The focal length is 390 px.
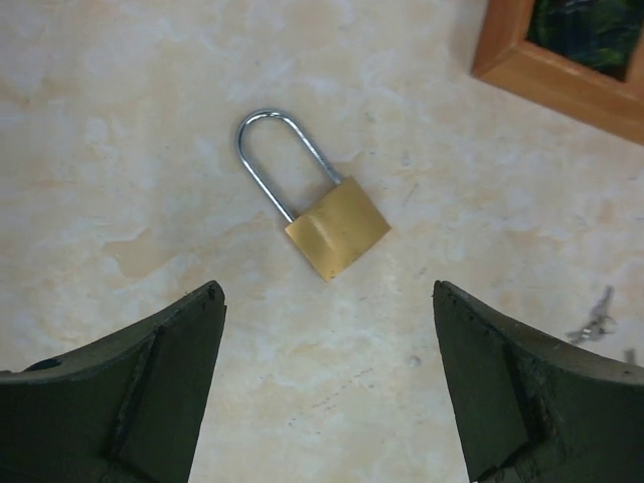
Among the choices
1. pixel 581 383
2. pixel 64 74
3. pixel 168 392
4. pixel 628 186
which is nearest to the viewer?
pixel 581 383

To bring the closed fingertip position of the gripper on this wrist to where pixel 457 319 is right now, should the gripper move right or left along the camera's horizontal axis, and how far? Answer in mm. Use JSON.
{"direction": "right", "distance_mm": 39}

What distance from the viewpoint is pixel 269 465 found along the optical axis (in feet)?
0.867

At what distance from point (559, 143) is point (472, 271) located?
0.122 metres

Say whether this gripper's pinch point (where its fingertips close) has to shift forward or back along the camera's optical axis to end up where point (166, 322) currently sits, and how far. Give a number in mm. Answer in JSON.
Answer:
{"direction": "back", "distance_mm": 47}

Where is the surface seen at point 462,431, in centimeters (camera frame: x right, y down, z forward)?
(4.1, 5.7, 11.7)

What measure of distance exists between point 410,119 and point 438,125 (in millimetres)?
22

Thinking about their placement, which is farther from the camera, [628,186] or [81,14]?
[628,186]

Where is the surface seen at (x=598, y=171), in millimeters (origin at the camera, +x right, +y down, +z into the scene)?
(215, -56, 308)

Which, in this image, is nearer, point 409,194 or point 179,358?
point 179,358

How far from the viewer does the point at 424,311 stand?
0.927ft

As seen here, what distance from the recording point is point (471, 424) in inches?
4.31

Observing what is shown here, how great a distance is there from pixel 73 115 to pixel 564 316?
0.372 metres

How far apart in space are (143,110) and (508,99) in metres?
0.256

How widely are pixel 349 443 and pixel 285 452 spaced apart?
0.045 meters

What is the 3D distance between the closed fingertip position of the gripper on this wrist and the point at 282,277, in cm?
11.7

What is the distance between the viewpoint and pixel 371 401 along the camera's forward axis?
277 mm

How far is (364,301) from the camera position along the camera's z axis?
0.898 feet

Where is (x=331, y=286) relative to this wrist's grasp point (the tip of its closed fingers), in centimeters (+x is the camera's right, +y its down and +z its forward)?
(0.2, 1.1, 12.0)

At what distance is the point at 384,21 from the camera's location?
10.67 inches

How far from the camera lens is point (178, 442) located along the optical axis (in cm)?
10.5

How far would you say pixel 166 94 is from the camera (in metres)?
0.245

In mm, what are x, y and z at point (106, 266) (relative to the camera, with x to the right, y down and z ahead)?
(-137, 15, 241)

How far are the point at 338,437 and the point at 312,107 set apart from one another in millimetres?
228

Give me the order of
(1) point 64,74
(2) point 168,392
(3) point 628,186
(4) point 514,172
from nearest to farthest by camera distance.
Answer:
(2) point 168,392 → (1) point 64,74 → (4) point 514,172 → (3) point 628,186

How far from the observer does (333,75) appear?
0.265 metres

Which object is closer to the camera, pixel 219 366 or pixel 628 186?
pixel 219 366
